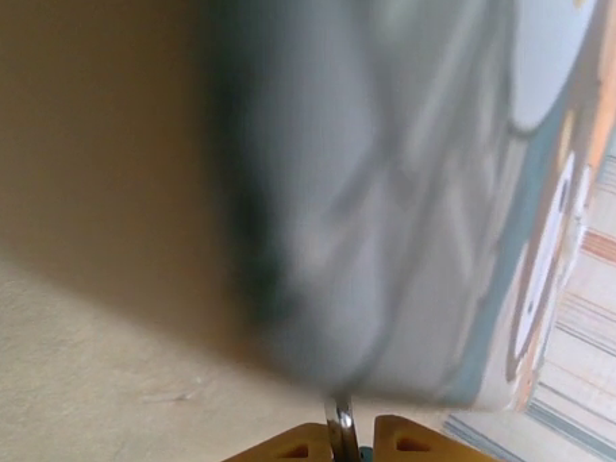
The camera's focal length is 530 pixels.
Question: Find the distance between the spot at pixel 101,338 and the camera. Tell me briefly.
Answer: Roughly 13.6 cm.

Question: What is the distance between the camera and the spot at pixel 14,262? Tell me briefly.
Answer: 11.0 cm, roughly.

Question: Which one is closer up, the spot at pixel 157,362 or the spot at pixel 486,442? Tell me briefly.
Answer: The spot at pixel 157,362, by the look of it.

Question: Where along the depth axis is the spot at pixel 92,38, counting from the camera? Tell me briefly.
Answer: Around 10.1 cm.

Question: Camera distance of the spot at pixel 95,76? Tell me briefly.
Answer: About 10.5 cm.

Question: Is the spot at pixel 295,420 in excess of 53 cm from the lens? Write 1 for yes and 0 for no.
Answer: 0

